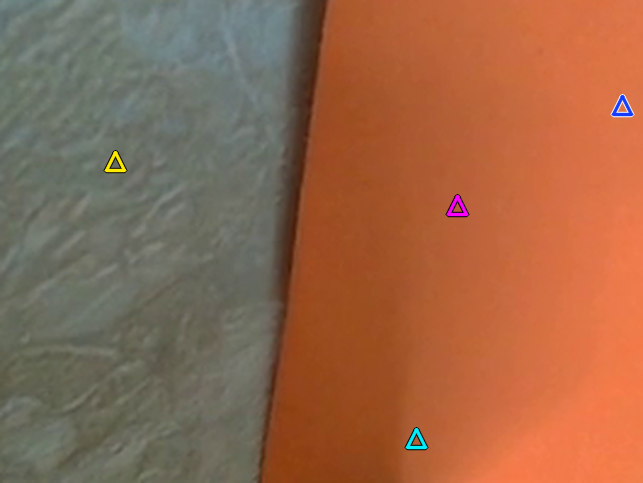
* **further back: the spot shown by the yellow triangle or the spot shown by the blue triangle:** The spot shown by the blue triangle.
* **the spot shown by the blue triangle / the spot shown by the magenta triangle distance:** 2.2 cm.
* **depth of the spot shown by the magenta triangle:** 8.6 cm.
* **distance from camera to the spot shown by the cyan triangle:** 9.5 cm.
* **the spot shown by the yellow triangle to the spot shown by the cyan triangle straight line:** 4.5 cm.
